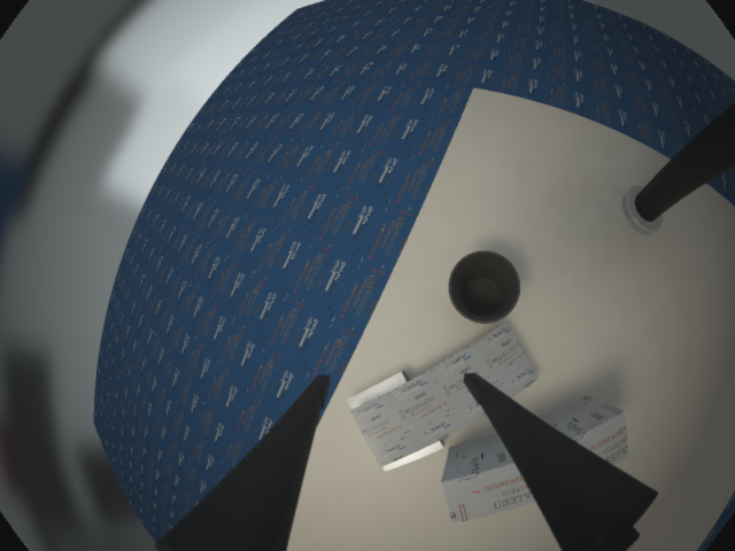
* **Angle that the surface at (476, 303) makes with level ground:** 0 degrees
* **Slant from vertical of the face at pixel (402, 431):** 82 degrees
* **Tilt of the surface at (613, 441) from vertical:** 90 degrees
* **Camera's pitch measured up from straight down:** 25 degrees
